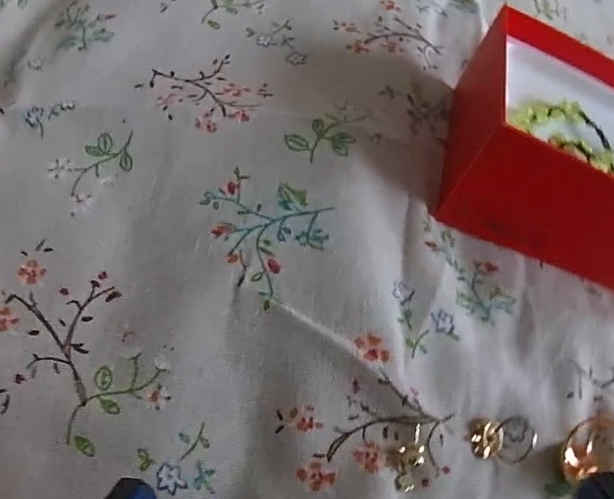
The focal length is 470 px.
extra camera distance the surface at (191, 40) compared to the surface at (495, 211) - 40 millimeters
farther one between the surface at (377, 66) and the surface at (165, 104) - the surface at (377, 66)
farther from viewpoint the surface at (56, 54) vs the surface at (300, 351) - the surface at (56, 54)
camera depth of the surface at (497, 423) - 175 millimeters
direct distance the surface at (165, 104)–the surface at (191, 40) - 46 millimeters
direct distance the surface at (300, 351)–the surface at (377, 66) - 150 millimeters
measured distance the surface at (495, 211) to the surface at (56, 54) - 211 millimeters
